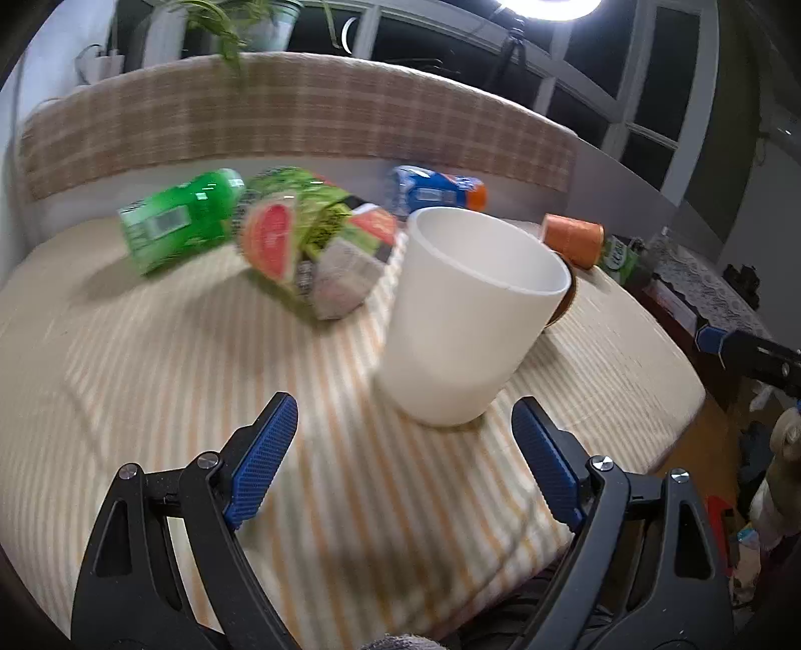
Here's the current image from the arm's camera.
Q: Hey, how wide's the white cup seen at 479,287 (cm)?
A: The white cup seen at 479,287: about 6.3 cm.
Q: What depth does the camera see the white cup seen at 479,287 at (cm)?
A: Depth: 10.1 cm.
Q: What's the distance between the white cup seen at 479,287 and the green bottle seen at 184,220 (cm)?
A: That's roughly 24.0 cm.
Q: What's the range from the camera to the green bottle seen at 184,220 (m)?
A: Its depth is about 0.202 m.
